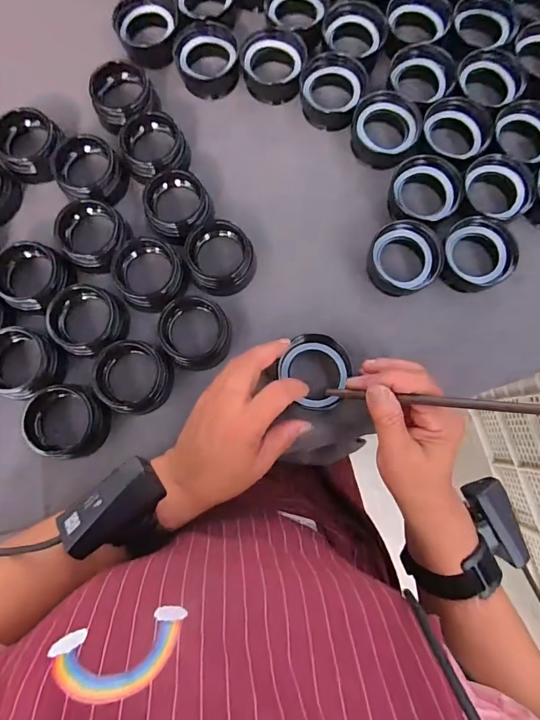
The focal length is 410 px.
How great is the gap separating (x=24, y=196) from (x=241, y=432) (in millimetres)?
345

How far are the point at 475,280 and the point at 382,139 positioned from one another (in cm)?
17.9

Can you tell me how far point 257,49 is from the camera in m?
0.424

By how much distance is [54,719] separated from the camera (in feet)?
0.571

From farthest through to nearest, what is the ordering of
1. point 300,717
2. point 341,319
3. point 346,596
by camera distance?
point 341,319 > point 346,596 > point 300,717

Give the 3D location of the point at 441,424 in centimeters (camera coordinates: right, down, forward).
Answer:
(12.7, 4.7, 29.8)

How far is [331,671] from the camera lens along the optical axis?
8.08 inches

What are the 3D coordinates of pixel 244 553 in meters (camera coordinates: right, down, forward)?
(-0.018, 0.135, 0.285)

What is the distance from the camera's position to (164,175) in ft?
1.258

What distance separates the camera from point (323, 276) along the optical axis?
1.367 feet

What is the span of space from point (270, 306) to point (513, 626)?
0.334m

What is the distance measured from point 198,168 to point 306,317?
0.642 ft

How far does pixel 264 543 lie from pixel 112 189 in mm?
361

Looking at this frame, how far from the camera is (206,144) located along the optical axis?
1.435ft

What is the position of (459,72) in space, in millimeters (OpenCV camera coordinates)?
(199, -303, 421)

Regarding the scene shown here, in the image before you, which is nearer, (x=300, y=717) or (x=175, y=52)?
(x=300, y=717)

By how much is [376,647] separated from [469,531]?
0.484ft

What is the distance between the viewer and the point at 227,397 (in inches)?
12.57

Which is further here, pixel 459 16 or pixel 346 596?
pixel 459 16

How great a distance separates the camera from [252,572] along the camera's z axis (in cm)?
26.2

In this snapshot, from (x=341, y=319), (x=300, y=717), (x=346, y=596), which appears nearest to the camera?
(x=300, y=717)

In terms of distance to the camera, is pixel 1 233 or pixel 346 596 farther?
pixel 1 233

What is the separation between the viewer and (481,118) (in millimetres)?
404
